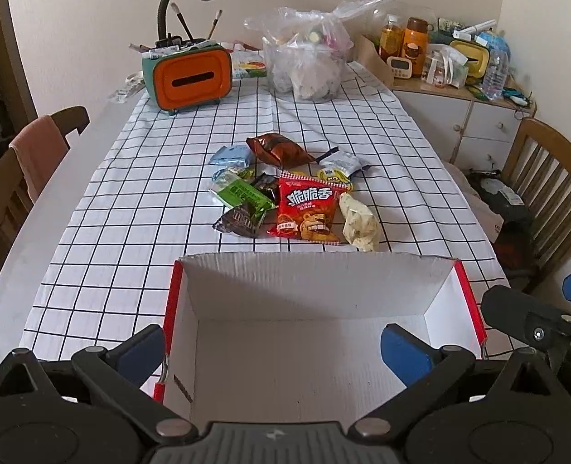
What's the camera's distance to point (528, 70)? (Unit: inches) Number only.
35.8
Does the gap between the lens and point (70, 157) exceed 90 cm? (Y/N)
N
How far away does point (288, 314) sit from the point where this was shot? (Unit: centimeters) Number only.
36.8
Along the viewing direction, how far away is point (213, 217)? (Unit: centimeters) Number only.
49.7
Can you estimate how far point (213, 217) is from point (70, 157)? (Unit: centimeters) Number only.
40.4
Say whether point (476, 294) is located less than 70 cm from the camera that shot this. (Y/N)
Y
